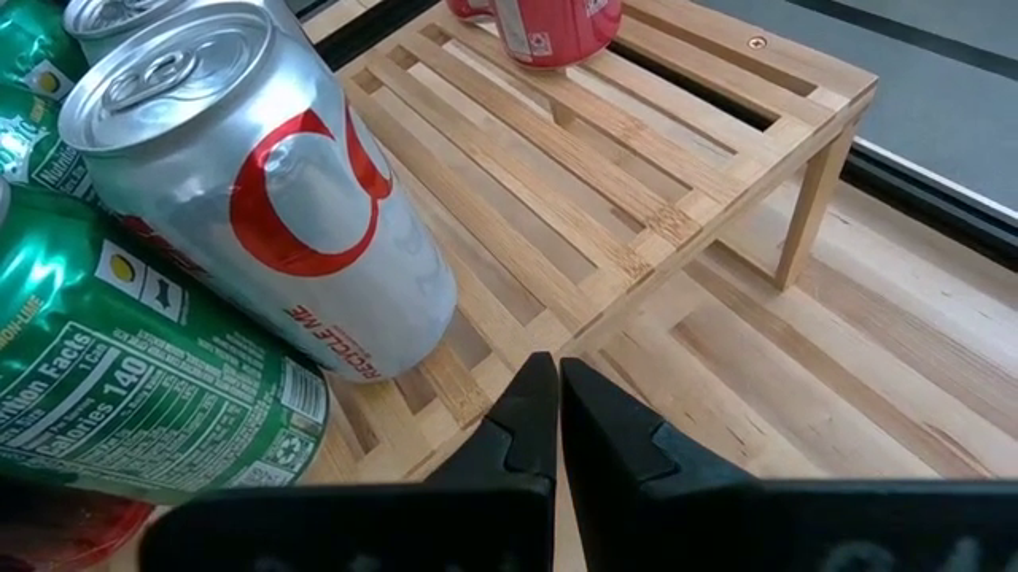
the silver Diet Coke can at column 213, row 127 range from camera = 10.6 centimetres
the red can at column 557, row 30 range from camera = 25.1 centimetres
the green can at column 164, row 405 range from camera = 13.0 centimetres
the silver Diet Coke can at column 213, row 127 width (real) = 5.5 centimetres
